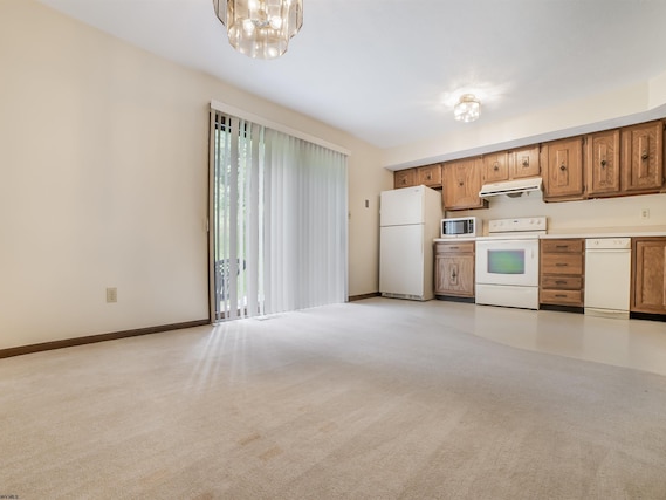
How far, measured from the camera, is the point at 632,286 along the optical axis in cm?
323

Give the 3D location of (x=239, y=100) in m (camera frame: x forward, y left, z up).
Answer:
(3.35, 1.02, 1.64)

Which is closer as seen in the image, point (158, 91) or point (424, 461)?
point (424, 461)

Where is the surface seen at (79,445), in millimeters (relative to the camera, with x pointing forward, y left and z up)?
(1147, 932, -718)

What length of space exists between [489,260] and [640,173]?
1845 mm

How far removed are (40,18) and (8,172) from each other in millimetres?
1164

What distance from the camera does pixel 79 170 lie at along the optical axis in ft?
7.95

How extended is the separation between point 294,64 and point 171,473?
122 inches

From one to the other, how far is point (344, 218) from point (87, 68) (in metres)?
3.09

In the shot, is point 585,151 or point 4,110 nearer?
point 4,110

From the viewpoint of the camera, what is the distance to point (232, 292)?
3219 mm

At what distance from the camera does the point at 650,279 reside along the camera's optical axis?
3139 millimetres

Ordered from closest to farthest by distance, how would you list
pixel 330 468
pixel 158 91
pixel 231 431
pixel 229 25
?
pixel 330 468 < pixel 231 431 < pixel 229 25 < pixel 158 91

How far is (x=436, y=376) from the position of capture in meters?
1.75

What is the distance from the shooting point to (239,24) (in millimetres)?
1833

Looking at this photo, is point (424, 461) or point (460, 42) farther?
point (460, 42)

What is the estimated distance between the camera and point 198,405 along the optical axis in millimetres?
1436

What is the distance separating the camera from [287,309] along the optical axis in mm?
3722

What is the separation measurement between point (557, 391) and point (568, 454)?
0.60 m

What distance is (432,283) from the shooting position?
481 cm

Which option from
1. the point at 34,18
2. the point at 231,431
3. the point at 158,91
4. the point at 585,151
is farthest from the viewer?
the point at 585,151

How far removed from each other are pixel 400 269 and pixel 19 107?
4.41 metres

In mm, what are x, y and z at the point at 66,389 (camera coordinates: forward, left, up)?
(1629, 1388, -726)
